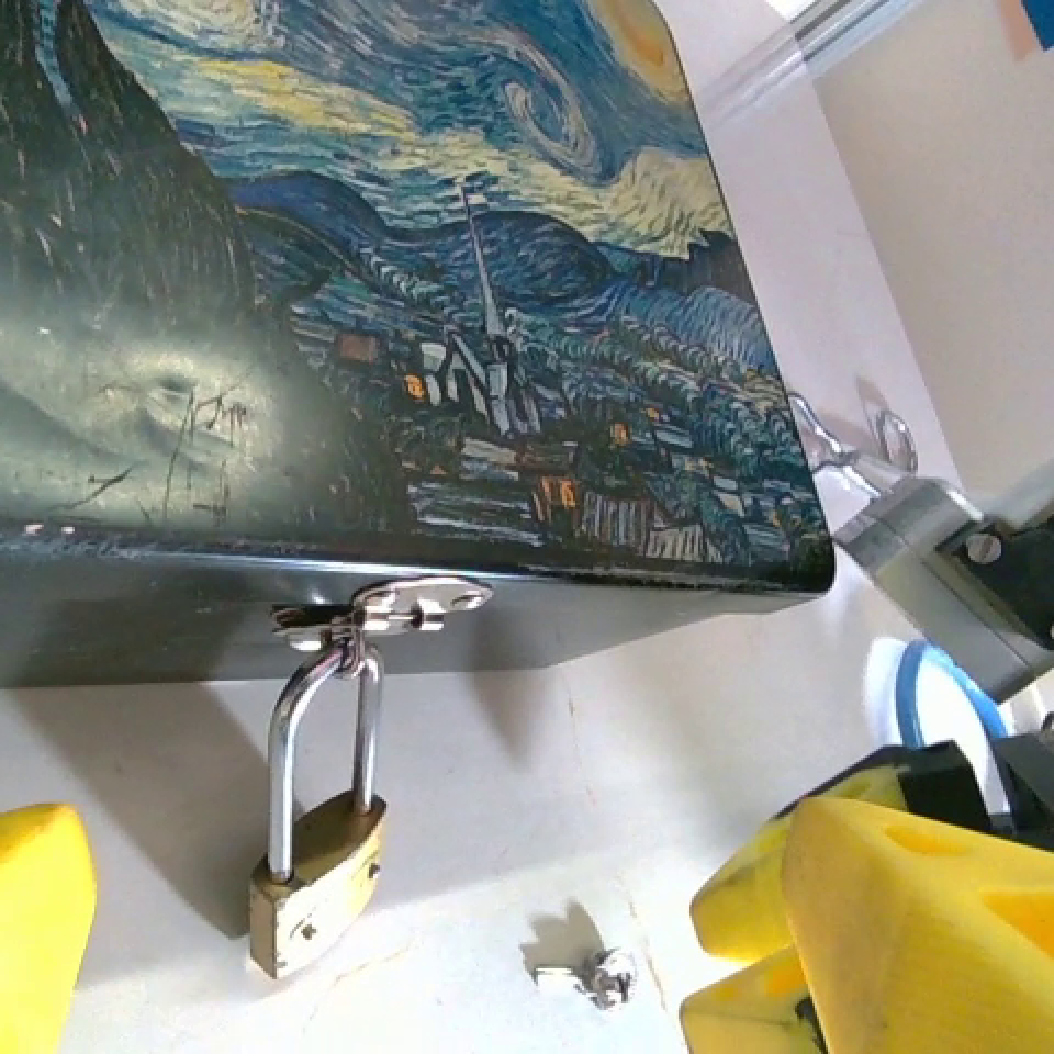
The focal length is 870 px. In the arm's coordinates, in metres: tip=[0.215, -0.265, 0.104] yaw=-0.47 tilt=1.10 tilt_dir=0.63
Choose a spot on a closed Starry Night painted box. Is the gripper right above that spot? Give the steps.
Closed Starry Night painted box: pixel (268, 286)
Where the gripper would land: (107, 894)
Error right in the image ≈ -0.025 m, ignoring height (the point only appears right of the landing spot because of the viewpoint)
Error up in the image ≈ 0.067 m
Image right, in the arm's axes = (cos(yaw), sin(yaw)) = (cos(-0.47), sin(-0.47)) = (0.892, -0.453)
Image up, in the arm's axes = (-sin(yaw), cos(yaw)) = (0.453, 0.892)
Move = error right × image right + error up × image up = -0.025 × (0.892, -0.453) + 0.067 × (0.453, 0.892) = (0.008, 0.071) m
New position = tip + move = (0.215, -0.265) + (0.008, 0.071) = (0.223, -0.194) m
Length of the move = √(0.008² + 0.071²) = 0.071 m
Lined up (within 0.02 m)? 0.071 ≥ 0.02, so no
